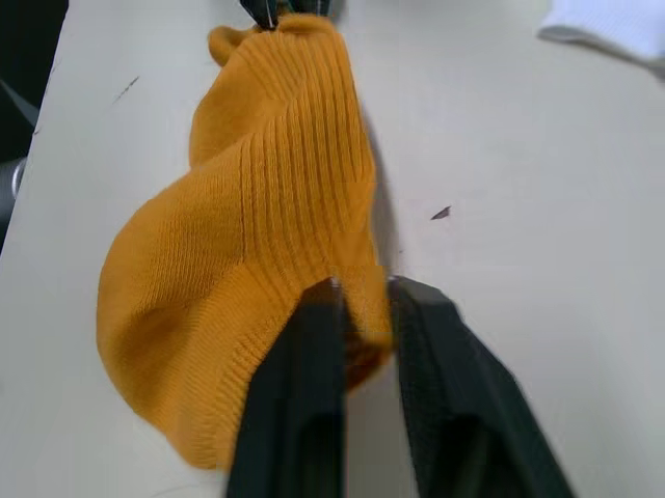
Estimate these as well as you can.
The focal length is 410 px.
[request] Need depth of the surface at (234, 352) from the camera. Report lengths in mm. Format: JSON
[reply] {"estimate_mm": 100}
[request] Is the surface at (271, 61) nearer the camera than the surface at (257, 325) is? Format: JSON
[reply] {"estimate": false}
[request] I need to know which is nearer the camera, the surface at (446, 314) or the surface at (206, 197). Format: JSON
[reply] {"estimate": "surface at (446, 314)"}
